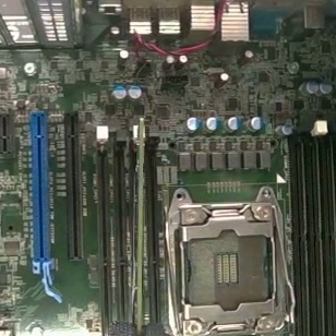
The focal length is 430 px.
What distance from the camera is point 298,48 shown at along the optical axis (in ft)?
0.988

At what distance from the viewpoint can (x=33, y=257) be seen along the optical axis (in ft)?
0.855

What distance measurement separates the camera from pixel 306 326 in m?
0.289

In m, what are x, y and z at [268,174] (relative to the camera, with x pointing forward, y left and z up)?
(0.292, -0.065, -0.004)

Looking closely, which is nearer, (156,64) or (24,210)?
(24,210)

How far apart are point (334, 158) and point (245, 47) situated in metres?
0.094

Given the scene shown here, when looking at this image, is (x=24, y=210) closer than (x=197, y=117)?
Yes

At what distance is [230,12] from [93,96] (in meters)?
0.097

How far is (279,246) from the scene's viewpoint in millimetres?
287

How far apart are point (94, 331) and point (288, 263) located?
13.4cm

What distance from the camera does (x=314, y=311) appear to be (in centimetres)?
28.7

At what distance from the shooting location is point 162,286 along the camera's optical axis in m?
0.274

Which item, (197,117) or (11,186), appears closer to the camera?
(11,186)

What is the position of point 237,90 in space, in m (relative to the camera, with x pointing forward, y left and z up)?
(0.291, -0.045, 0.051)

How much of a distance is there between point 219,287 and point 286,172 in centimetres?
8.8

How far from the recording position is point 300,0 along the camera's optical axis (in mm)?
272

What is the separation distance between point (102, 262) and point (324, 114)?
0.177m

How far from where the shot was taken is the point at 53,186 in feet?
0.871

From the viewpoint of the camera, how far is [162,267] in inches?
10.79

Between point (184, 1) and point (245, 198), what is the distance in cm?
12.9

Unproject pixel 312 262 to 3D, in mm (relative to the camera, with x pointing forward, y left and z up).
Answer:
(290, -93, -62)
